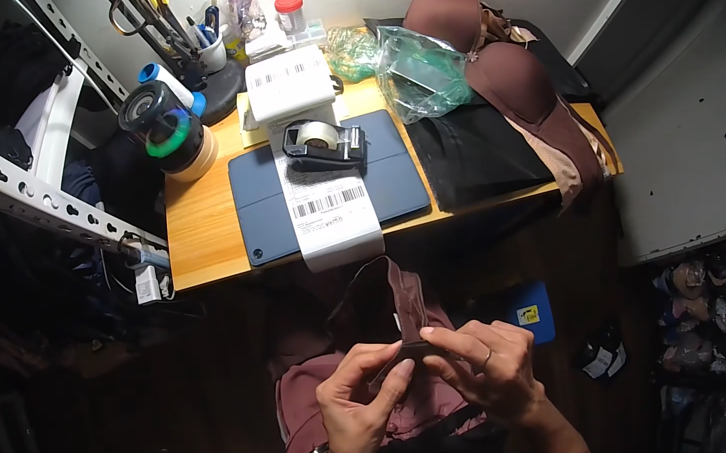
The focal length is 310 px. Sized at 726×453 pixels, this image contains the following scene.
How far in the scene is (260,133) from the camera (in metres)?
0.419

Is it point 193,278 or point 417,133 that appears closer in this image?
point 193,278

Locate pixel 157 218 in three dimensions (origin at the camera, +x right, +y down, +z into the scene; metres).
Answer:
(-0.380, -0.022, 0.478)

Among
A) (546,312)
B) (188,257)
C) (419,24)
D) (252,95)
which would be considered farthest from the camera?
(546,312)

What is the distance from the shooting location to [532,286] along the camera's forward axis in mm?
613

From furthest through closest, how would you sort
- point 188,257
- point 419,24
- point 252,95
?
point 419,24 > point 188,257 > point 252,95

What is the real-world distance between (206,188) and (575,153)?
1.871 ft

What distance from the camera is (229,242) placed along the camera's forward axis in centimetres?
37.6

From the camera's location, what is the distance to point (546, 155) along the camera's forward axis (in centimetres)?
40.8

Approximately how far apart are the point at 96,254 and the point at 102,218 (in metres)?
0.238

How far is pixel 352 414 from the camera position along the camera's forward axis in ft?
0.675

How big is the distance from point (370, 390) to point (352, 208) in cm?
22.2

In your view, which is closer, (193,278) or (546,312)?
(193,278)

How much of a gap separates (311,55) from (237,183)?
7.78 inches

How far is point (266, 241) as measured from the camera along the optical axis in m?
0.367

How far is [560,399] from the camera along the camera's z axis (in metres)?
0.929

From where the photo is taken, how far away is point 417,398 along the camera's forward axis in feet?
1.352

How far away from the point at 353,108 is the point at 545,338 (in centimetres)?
60.0

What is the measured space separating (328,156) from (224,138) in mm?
186

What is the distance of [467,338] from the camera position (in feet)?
0.678

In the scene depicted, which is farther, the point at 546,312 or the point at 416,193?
the point at 546,312

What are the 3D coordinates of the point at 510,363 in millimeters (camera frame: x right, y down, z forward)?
(112, 100, 195)

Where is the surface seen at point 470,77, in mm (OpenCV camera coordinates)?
(169, -238, 423)
